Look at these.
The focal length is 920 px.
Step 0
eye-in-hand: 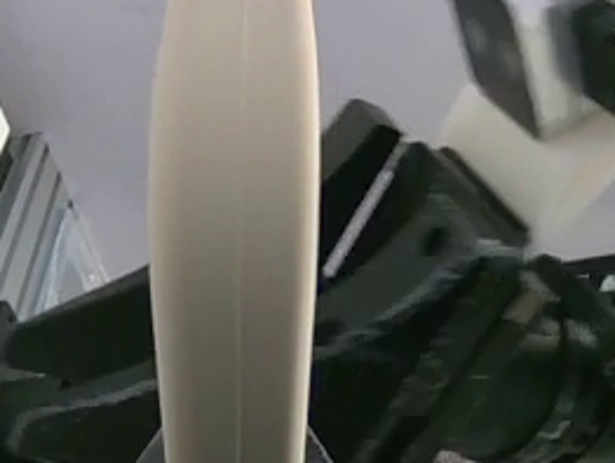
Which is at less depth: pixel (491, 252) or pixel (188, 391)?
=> Pixel (188, 391)
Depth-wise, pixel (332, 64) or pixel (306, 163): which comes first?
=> Pixel (306, 163)
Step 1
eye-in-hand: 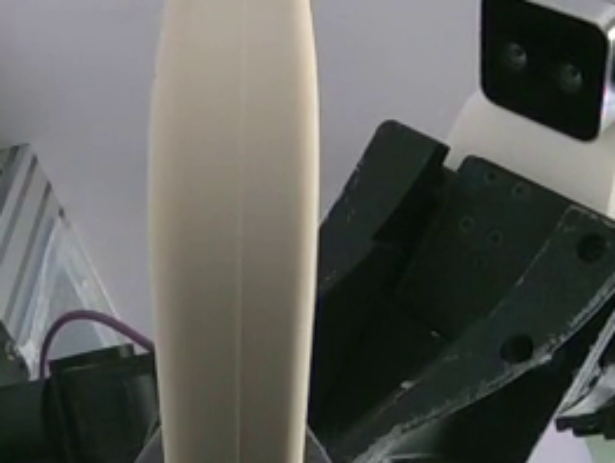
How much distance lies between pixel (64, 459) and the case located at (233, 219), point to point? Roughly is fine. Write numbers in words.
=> Twenty inches
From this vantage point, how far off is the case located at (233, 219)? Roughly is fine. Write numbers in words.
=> Three inches
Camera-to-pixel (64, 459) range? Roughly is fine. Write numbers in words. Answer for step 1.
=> Twenty-two inches
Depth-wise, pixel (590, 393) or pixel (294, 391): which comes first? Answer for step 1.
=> Pixel (294, 391)
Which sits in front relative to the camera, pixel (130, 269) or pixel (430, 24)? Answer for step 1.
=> Pixel (430, 24)
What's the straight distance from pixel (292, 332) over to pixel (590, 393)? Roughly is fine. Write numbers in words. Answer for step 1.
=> Eleven inches
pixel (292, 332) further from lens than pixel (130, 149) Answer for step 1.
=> No
